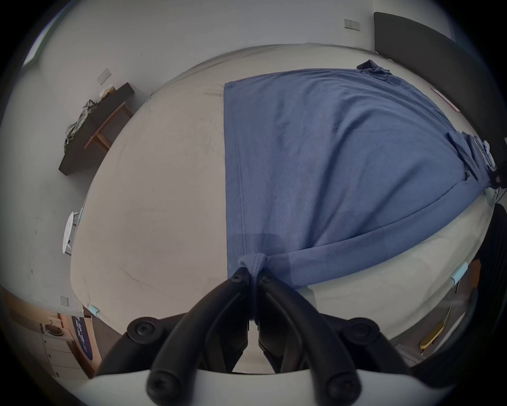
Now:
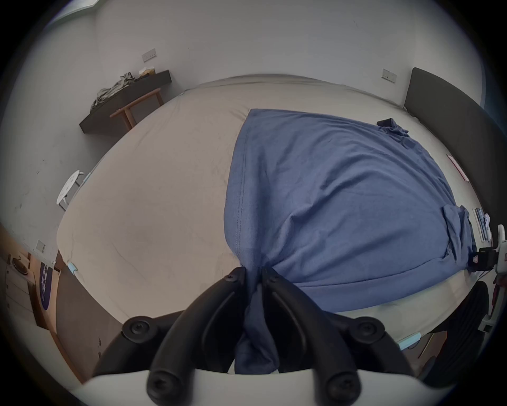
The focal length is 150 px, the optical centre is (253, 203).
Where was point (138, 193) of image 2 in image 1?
[132, 204]
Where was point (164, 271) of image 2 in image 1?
[187, 279]
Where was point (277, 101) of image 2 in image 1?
[249, 70]
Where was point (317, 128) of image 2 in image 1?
[301, 82]
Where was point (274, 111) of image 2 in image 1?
[250, 79]
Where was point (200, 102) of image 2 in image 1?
[170, 97]
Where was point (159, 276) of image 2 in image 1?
[182, 288]
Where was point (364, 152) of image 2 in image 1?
[357, 94]
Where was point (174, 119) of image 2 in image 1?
[148, 121]
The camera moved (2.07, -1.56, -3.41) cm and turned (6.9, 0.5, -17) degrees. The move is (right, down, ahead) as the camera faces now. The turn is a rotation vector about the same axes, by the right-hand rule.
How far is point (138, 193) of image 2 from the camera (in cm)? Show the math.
Match in image 1: (132, 204)
Lens distortion: too large to triangulate
Depth ≈ 24.5 cm
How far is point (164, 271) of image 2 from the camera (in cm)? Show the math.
Match in image 1: (187, 279)
Lens distortion: too large to triangulate
Depth ≈ 15.8 cm
